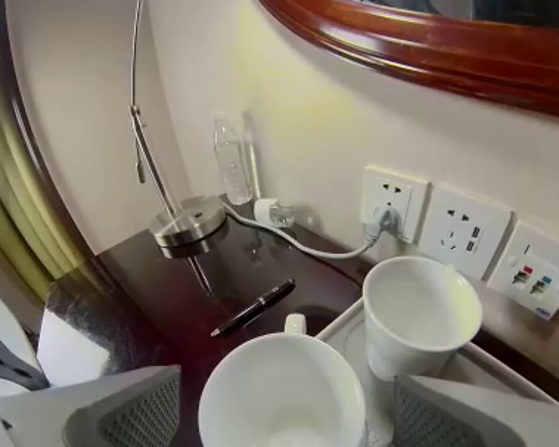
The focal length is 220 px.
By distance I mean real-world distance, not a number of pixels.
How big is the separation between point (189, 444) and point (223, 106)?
0.664 m

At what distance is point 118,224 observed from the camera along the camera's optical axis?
0.953 m

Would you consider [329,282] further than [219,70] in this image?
No

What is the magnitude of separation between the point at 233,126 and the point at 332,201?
345 mm

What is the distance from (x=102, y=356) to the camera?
226mm

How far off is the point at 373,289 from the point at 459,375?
13.9 cm

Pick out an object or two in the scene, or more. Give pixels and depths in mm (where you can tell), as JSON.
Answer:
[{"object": "black pen", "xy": [252, 310], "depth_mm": 270}, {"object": "white cup", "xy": [282, 413]}]

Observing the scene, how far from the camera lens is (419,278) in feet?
0.512

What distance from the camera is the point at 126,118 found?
85.1cm

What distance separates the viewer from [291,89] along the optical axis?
35.5 cm

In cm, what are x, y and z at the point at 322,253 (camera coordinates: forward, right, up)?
(34.6, 6.8, -4.6)

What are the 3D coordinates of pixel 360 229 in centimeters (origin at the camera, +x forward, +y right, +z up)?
(34.2, 12.9, -0.7)

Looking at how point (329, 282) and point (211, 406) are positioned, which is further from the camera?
point (329, 282)

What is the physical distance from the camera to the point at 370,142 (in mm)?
277

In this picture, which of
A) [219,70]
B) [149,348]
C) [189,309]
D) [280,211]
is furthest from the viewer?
[219,70]

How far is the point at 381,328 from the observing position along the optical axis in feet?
0.376

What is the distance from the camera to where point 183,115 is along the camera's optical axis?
2.719 ft

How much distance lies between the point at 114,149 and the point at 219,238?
2.686ft
